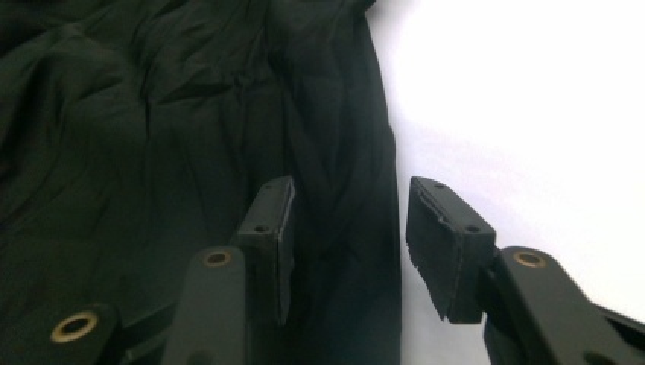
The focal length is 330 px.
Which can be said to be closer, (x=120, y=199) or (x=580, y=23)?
(x=120, y=199)

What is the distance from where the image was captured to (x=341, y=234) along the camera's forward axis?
12.8 centimetres

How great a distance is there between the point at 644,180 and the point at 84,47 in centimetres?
29.1

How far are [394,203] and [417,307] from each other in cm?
4.0

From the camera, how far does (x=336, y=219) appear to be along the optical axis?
0.13 metres

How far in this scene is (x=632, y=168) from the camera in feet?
0.50

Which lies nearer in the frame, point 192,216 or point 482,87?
point 192,216

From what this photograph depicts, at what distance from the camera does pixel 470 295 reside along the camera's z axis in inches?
2.87

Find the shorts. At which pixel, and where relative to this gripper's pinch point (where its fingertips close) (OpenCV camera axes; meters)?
(154, 137), offset (-0.085, -0.027, 0.038)

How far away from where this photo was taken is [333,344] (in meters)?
0.10

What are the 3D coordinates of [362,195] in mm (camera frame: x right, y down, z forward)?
(17, 5, 134)

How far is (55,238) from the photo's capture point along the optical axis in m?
0.14

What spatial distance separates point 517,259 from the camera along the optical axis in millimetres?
65

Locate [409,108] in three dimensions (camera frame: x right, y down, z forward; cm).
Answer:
(4.7, -3.9, 17.5)

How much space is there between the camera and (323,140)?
146 mm

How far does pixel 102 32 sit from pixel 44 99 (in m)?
0.05

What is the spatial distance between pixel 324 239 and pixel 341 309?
30 millimetres
